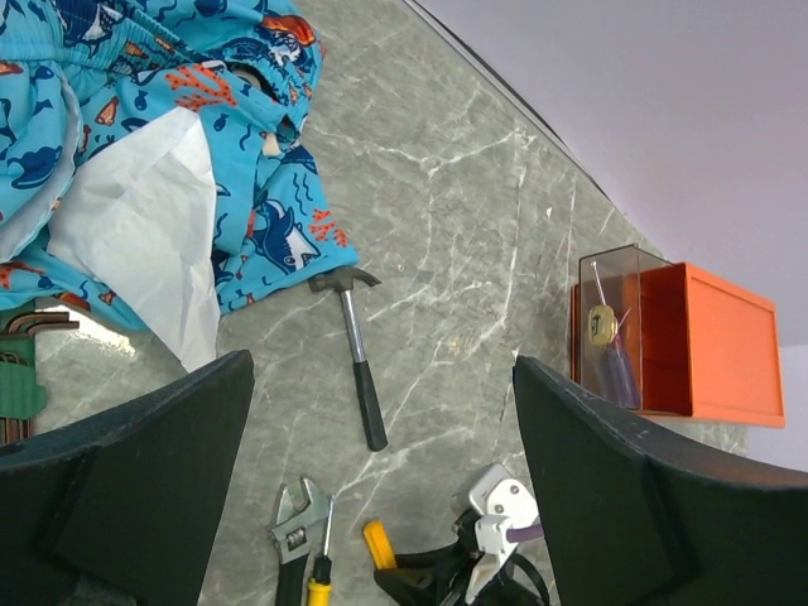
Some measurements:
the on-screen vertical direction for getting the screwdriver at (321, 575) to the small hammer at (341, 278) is up
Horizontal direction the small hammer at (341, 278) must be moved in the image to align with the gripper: right.
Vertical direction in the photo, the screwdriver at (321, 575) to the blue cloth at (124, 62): up.
